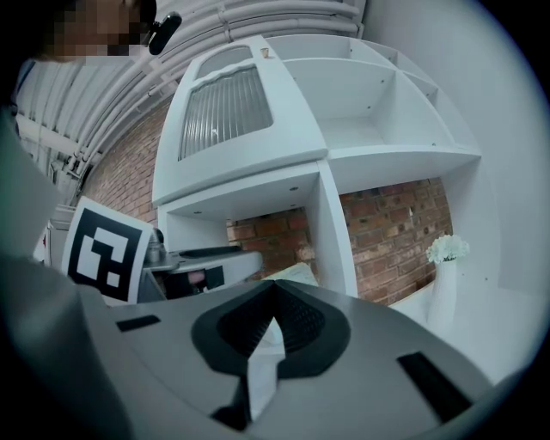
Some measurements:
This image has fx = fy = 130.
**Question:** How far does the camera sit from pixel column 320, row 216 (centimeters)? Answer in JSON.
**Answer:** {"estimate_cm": 21.4}

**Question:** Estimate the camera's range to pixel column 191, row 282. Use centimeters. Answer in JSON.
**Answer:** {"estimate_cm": 9.4}

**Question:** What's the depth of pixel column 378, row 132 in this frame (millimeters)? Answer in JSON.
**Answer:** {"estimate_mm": 400}

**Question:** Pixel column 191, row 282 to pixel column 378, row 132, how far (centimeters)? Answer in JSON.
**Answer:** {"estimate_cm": 71.5}

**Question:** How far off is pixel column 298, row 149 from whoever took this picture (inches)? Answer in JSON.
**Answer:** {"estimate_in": 6.0}

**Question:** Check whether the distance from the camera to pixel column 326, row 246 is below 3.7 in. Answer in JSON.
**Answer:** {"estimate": false}

